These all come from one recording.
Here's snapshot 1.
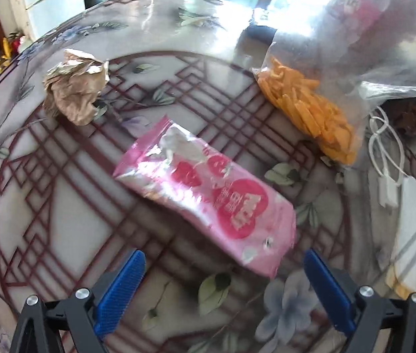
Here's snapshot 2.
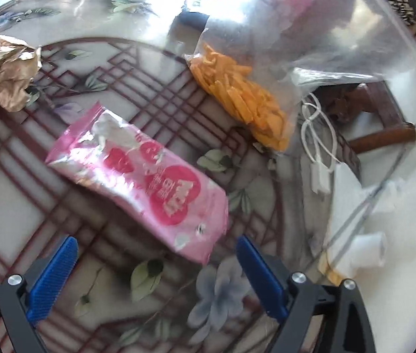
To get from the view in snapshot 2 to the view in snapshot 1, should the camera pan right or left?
left
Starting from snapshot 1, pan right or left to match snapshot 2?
right
